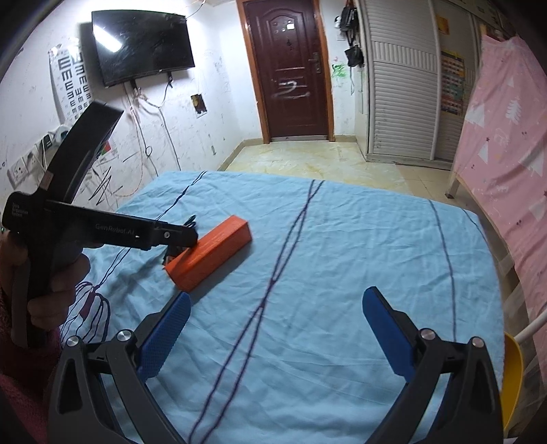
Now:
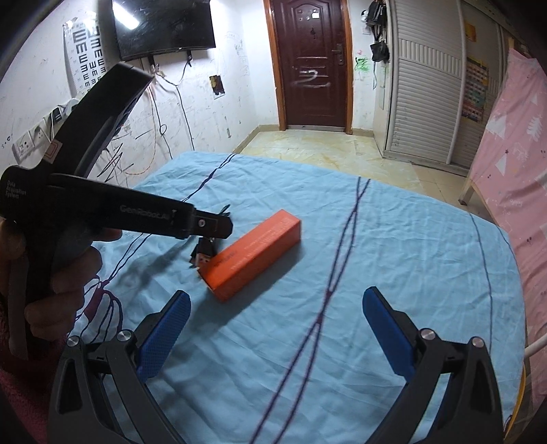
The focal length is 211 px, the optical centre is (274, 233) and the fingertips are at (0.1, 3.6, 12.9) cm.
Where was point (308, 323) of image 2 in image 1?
[253, 307]
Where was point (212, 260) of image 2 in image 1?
[175, 259]
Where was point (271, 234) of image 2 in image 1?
[221, 235]
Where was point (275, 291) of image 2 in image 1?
[227, 283]
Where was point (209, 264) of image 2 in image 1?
[172, 263]
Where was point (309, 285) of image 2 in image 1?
[255, 275]
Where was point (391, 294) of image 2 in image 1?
[333, 280]
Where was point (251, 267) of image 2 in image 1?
[205, 263]
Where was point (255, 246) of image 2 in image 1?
[208, 245]
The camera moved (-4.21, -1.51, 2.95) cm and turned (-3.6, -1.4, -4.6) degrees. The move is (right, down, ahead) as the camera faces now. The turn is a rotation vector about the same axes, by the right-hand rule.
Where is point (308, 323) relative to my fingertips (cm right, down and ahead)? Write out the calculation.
Match in image 1: (253, 307)
Lens distortion: too large to triangulate
Depth by eye ≈ 13.8 cm
Right of the camera ≈ 2.4 cm
Down from the camera ≈ 6.4 cm
Offset = (right, down, depth) − fingertips = (2.4, 6.4, 13.8) − (0.1, 3.6, 12.9) = (2.3, 2.8, 0.9) cm
Between the fingers? no
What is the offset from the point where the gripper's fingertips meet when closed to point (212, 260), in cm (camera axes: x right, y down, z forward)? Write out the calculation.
Match in image 1: (175, 259)
Lens distortion: too large to triangulate
Depth by eye ≈ 15.5 cm
Right of the camera ≈ -4.8 cm
Down from the camera ≈ 2.1 cm
Offset = (right, down, depth) − fingertips = (-4.8, 2.1, 15.5) − (0.1, 3.6, 12.9) = (-4.9, -1.5, 2.6) cm
Between the fingers? no
